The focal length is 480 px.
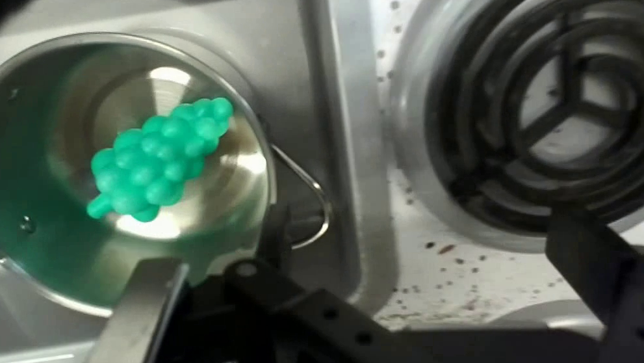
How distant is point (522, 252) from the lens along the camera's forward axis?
205mm

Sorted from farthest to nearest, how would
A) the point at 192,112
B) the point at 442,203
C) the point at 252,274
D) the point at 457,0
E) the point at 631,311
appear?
the point at 192,112
the point at 442,203
the point at 457,0
the point at 252,274
the point at 631,311

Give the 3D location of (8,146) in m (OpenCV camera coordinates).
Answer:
(-0.142, -0.016, 0.222)

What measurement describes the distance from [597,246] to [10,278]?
298 millimetres

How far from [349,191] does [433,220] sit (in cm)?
4.0

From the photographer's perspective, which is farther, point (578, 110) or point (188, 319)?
point (578, 110)

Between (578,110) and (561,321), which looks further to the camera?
(561,321)

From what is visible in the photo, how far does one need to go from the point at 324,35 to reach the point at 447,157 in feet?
0.224

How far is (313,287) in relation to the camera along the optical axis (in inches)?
8.79

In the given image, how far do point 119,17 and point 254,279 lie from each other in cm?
17.6

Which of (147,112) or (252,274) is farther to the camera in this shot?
(147,112)

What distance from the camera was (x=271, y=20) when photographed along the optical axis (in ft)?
0.756

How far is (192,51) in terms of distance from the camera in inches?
9.18

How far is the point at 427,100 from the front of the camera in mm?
172

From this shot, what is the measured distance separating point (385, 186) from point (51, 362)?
0.178 m

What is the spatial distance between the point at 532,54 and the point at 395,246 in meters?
0.097

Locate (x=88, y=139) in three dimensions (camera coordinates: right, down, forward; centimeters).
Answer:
(-11.9, -2.2, 24.7)

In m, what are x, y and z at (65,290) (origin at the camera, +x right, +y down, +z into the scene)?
(-0.118, 0.050, 0.228)

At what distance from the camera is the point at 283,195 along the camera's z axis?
0.836 ft

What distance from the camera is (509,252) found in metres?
0.216

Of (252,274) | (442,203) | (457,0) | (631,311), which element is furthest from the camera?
(442,203)

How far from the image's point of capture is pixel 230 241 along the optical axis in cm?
23.8

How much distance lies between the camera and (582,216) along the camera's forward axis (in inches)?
5.55
